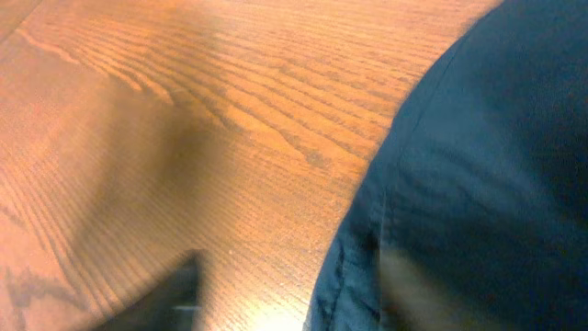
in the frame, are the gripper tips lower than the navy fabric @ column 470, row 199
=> Yes
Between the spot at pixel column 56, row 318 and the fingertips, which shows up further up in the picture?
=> The fingertips
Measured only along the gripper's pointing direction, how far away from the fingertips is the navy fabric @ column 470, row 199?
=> 6.8 centimeters
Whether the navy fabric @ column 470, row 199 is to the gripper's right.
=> Yes
